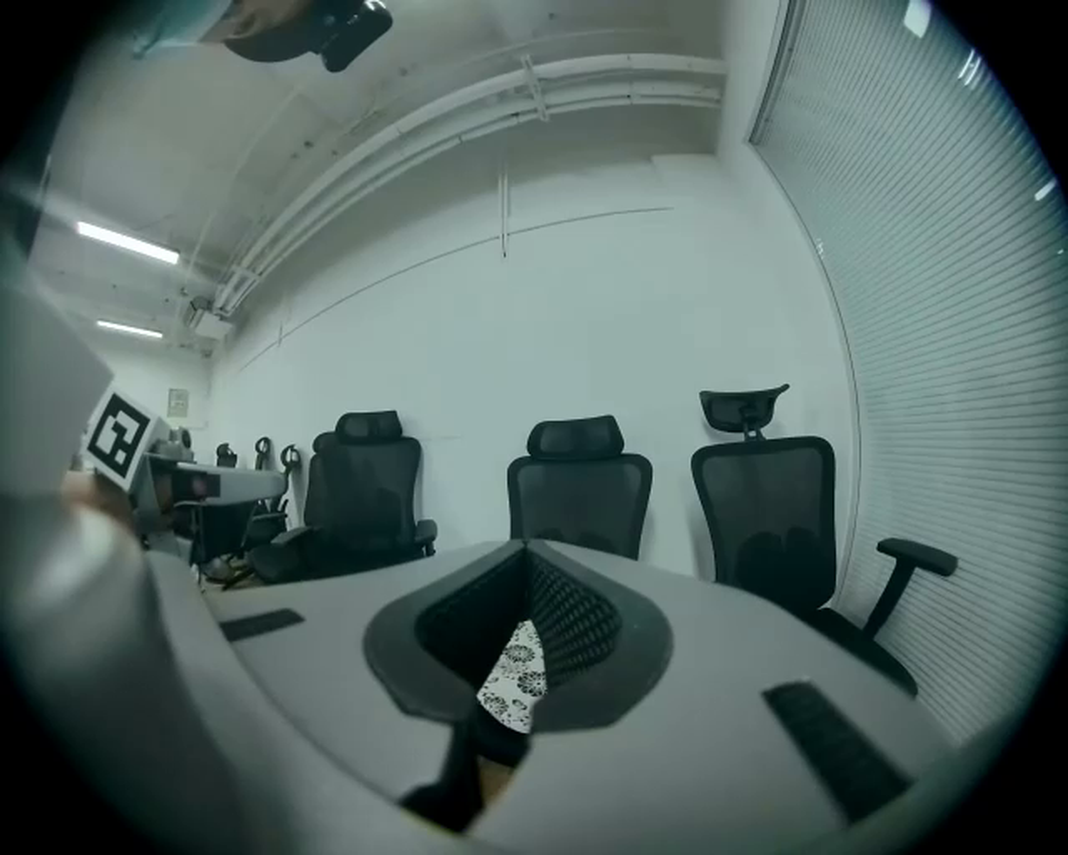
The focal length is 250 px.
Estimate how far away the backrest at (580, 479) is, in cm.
89.6
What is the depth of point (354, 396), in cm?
138.1
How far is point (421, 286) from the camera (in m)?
1.284
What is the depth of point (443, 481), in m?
1.188
